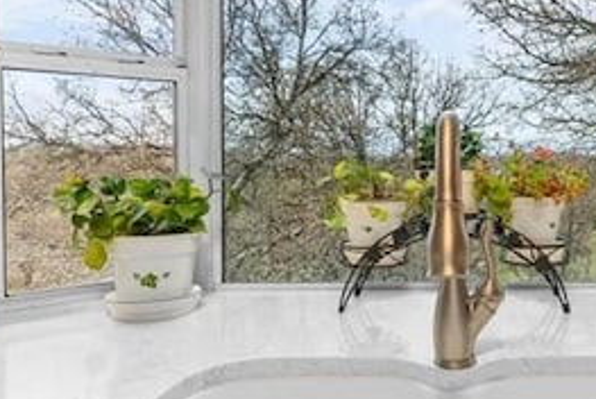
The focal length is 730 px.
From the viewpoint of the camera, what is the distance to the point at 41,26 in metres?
1.70

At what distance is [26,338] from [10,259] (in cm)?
27

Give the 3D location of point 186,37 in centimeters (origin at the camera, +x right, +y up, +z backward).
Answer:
(-25, 39, -182)

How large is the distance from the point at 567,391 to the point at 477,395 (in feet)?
0.52

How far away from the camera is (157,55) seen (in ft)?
5.92

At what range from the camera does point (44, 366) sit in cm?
126

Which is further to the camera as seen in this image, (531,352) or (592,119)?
(592,119)

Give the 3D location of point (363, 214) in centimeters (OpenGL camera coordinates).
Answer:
(15, -3, -163)

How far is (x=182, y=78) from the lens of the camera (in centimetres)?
181

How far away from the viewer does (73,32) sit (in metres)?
1.73

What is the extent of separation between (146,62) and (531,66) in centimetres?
90

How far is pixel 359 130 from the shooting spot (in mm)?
1779

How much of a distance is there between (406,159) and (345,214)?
22 centimetres

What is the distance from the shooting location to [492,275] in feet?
4.01

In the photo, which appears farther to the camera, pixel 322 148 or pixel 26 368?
pixel 322 148

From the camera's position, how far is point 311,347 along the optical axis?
1279 millimetres

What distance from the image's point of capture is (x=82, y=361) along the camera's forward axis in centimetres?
128

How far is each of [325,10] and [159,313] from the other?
806 millimetres

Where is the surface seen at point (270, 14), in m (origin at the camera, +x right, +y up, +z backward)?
(-0.06, 0.45, -1.82)

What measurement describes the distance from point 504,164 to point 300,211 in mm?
507

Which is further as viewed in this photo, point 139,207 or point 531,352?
point 139,207
